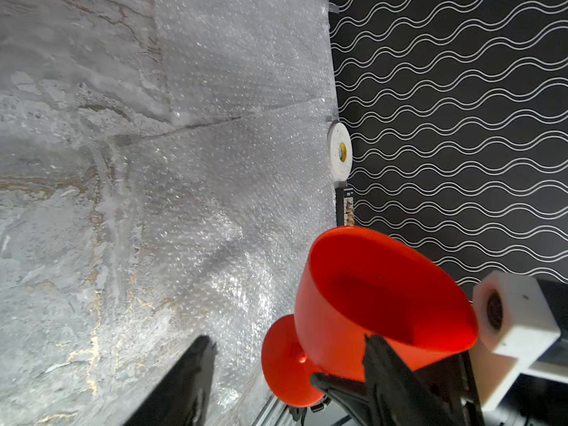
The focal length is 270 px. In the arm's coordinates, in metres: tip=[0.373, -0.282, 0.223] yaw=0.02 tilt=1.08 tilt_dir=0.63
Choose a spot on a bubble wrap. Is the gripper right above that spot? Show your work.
Bubble wrap: pixel (122, 186)
Where the gripper would land: (70, 282)
Error right in the image ~ 0.033 m
Error up in the image ~ 0.073 m
Image right, in the arm's axes = (cos(yaw), sin(yaw)) = (cos(0.02), sin(0.02)) = (1.000, 0.020)
Image up, in the arm's axes = (-sin(yaw), cos(yaw)) = (-0.020, 1.000)
Move = error right * image right + error up * image up = 0.033 * (1.000, 0.020) + 0.073 * (-0.020, 1.000) = (0.032, 0.074) m
Target = tip + move = (0.373, -0.282) + (0.032, 0.074) = (0.405, -0.208) m
Distance to move = sqrt(0.032**2 + 0.074**2) = 0.081 m
Lined up (within 0.02 m)? 0.081 >= 0.02, so no
